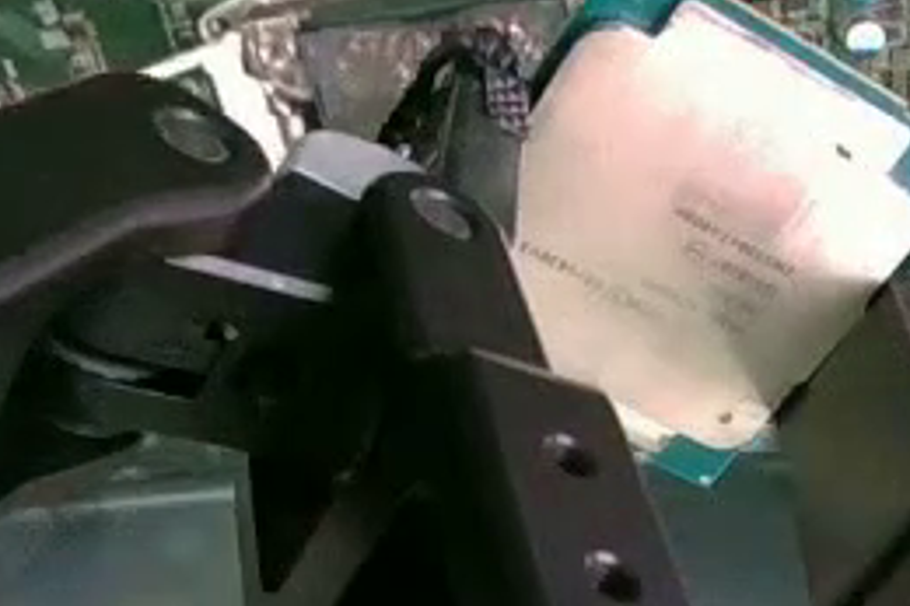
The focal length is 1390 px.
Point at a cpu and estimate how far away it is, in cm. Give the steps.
Location: (708, 222)
Edges: (531, 118), (854, 320)
Size in the image = √((854 - 531)² + (320 - 118)²) = 381 px
Physical size ≈ 4.1 cm
Depth = focal length · physical size / size in the image = 1390 · 4.1 / 381 = 15.0 cm
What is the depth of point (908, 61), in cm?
30.4
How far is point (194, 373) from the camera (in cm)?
10.7
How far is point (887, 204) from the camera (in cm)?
14.6
